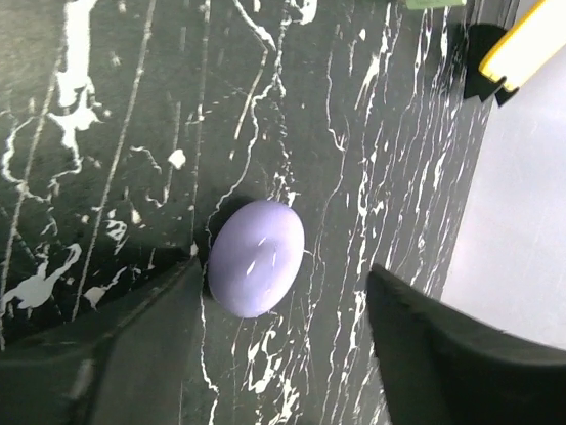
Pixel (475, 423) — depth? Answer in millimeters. 64
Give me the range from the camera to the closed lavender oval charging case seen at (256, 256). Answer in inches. 5.8
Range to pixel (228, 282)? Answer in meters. 0.148
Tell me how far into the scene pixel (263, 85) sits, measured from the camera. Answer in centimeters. 15.8
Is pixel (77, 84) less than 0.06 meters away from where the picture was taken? No
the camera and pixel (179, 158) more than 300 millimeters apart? No
